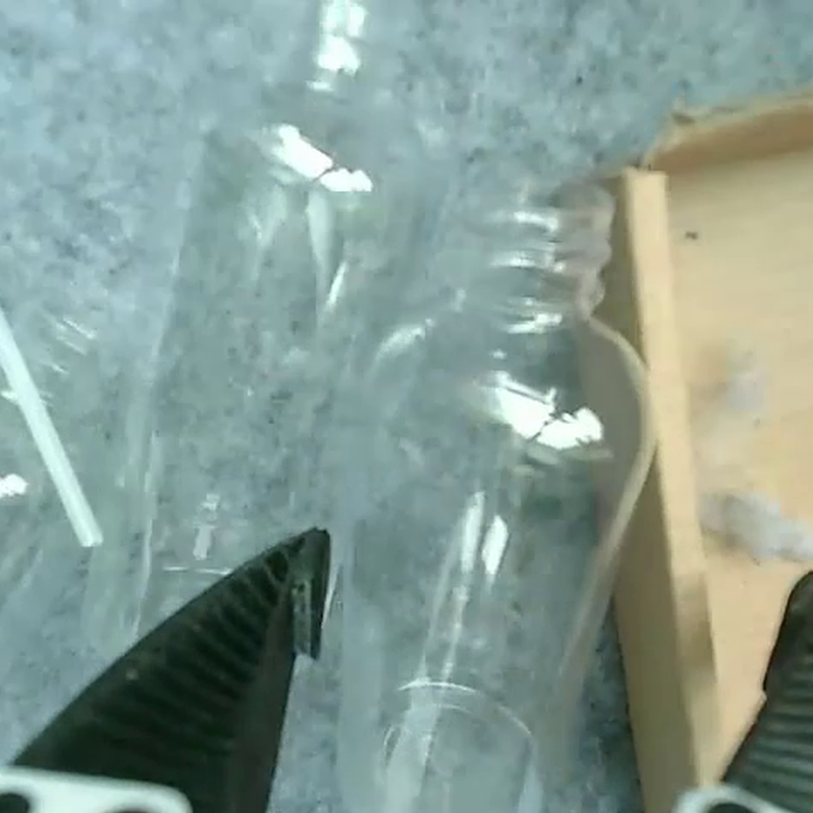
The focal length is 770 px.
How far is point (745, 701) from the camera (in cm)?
16.3
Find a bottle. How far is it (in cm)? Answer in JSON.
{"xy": [311, 209], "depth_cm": 14.0}
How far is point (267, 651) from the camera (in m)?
0.101
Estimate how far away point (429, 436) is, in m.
0.150
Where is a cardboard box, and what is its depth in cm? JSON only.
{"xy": [767, 226], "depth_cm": 14.4}
